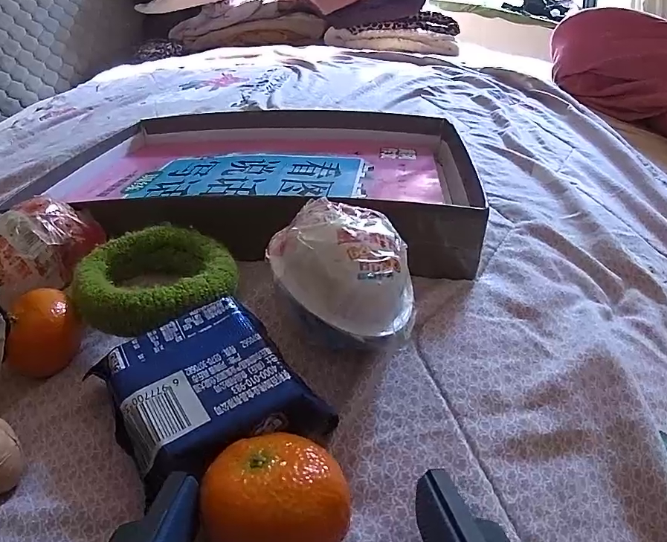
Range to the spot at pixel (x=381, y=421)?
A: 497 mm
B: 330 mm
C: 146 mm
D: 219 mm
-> C
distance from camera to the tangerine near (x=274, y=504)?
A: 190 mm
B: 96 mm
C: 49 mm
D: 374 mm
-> B
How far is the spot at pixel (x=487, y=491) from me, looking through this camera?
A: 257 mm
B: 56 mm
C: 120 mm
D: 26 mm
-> C
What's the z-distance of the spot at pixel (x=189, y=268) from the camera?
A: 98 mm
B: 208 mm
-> B
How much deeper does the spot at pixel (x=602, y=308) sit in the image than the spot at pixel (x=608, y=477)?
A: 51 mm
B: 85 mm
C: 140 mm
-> B
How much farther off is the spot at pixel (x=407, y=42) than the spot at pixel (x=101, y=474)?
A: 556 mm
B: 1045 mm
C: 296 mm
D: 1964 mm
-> B
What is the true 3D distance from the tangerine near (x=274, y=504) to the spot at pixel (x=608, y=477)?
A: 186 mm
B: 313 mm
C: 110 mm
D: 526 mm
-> C
